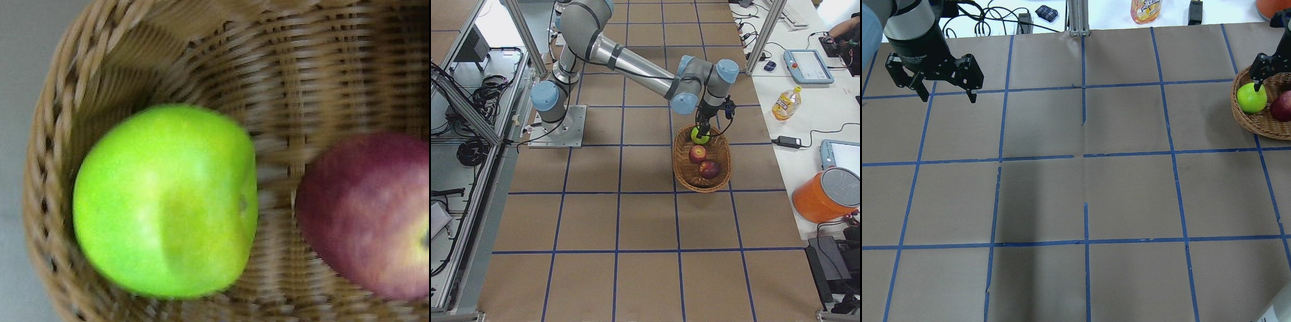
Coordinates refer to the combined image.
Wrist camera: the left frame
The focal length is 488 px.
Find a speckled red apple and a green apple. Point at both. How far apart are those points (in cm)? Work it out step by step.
Speckled red apple: at (391, 215), depth ≈ 20.5 cm
Green apple: at (166, 201), depth ≈ 18.8 cm
Offset in the image plane ≈ 9.3 cm
Depth offset = 20.5 - 18.8 = 1.7 cm
Total distance = √(offset in the image plane² + depth offset²) = √(9.3² + 1.7²) = 9.5 cm
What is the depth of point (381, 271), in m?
0.212
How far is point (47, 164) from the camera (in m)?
0.190
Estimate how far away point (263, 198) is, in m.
0.262
